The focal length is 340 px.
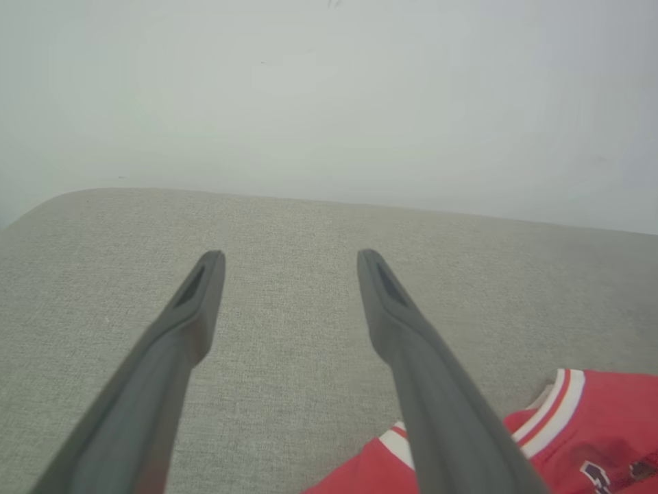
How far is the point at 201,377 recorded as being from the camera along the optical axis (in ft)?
0.773

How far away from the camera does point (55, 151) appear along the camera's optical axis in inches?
23.07

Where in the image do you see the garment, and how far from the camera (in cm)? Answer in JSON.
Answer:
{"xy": [606, 426], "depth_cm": 20.5}

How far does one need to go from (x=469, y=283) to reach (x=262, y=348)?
22.5 centimetres

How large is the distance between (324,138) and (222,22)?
0.797ft

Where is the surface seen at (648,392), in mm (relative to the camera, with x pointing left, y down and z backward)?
(-202, 93, -220)

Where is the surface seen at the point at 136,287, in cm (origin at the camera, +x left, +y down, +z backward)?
(17.6, 3.8, -29.4)

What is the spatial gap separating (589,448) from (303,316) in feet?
0.676

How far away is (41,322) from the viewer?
0.253 m

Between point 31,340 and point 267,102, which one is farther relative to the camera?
point 267,102

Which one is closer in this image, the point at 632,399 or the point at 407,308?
the point at 407,308

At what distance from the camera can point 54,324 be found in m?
0.254

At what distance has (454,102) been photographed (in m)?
0.582

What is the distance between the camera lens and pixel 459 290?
13.76 inches

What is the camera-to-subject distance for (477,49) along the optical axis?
1.764ft

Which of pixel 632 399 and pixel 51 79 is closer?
pixel 632 399

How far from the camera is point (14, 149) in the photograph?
0.578 meters

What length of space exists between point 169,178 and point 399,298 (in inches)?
25.73
